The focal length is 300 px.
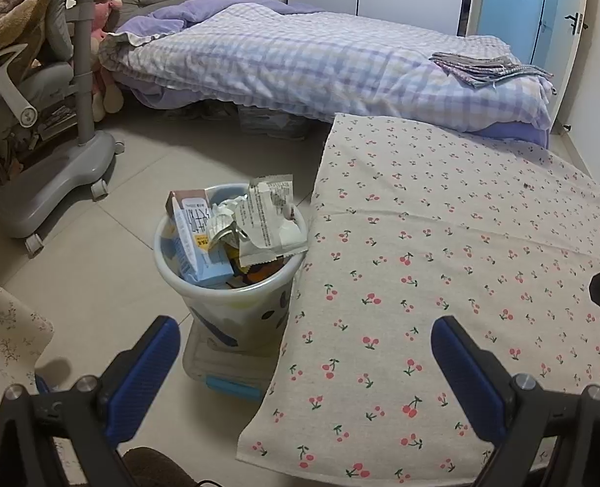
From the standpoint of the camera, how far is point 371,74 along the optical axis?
60.0 centimetres

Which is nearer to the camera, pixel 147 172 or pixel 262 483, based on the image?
pixel 262 483

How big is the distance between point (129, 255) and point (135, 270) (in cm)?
6.2

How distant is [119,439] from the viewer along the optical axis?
0.06 meters

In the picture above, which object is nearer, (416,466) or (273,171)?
(416,466)

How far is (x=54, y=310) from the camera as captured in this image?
1.862ft

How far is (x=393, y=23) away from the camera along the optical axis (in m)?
1.37

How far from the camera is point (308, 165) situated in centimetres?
98.5

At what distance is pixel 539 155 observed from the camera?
1.551 ft

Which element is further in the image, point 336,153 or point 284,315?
point 336,153

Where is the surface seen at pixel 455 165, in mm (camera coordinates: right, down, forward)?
(259, -129, 443)

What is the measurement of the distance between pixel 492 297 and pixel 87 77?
1296mm

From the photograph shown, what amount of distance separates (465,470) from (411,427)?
0.209 ft

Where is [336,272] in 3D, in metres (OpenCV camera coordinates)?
(0.037, 0.029, 0.305)

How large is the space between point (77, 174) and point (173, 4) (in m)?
1.13

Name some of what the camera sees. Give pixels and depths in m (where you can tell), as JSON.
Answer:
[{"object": "small white trash bin", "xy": [225, 295], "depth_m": 0.289}, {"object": "bed", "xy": [317, 59], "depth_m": 0.648}, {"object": "light blue carton", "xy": [192, 245], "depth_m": 0.318}, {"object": "grey chair", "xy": [50, 86]}, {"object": "clear plastic box", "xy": [229, 367]}, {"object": "torn white wrapper", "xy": [267, 220], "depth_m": 0.322}]

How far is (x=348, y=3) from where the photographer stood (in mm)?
1943

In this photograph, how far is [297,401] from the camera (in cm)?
21.5
